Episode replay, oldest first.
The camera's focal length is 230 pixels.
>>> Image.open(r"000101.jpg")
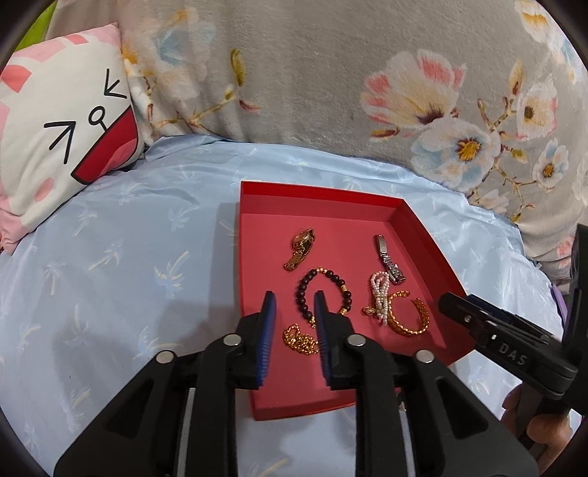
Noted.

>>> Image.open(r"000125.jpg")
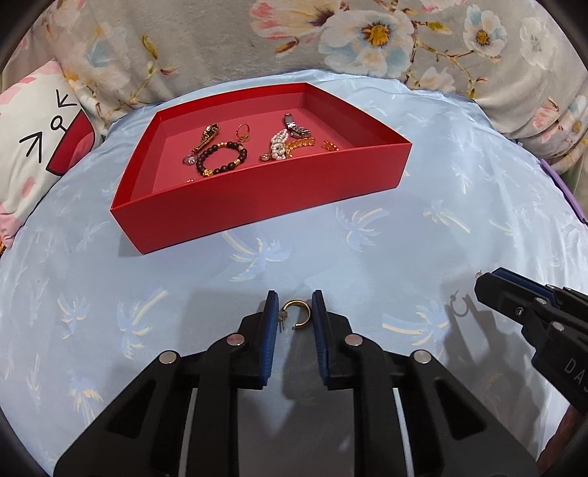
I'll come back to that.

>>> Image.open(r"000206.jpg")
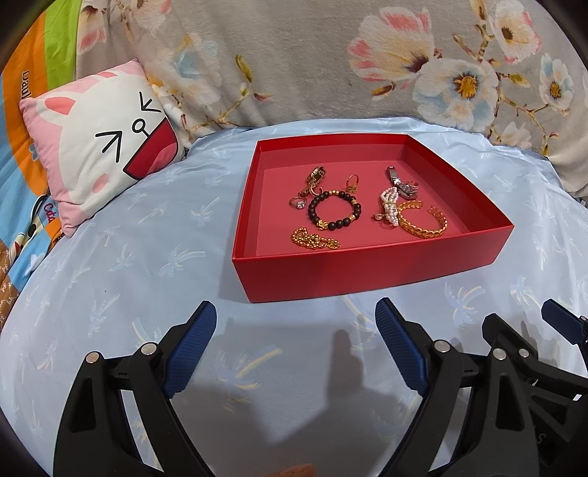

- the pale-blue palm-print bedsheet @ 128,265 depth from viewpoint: 20.2 centimetres.
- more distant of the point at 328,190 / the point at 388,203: The point at 328,190.
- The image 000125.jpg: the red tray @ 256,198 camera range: 15.3 centimetres.
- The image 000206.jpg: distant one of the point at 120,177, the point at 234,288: The point at 120,177.
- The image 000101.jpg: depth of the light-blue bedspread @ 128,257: 19.8 centimetres.
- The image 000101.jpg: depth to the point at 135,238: 21.7 centimetres.
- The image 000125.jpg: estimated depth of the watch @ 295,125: 27.1 centimetres.
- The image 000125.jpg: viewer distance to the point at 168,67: 32.1 centimetres.
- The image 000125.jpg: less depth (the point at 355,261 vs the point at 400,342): The point at 400,342.
